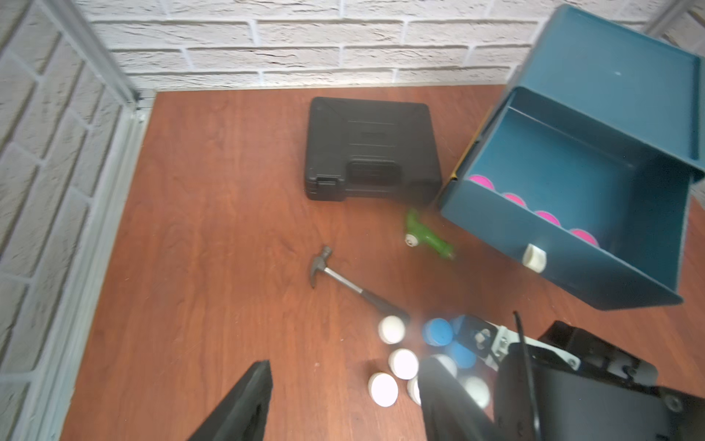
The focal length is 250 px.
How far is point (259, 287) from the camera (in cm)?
38.6
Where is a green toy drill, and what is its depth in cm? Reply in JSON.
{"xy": [424, 238], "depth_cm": 41.5}
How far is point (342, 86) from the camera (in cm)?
60.0
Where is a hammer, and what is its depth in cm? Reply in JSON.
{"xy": [343, 279], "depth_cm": 38.8}
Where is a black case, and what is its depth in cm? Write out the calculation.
Position in the image: (372, 149)
Endpoints: (306, 148), (437, 153)
Size in pixels = √((437 − 306)² + (153 − 148)²) = 131 px
Real size ≈ 22.4 cm
Depth = focal length × real size / size in pixels = 250 × 22.4 / 131 = 42.7 cm
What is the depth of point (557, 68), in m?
0.273
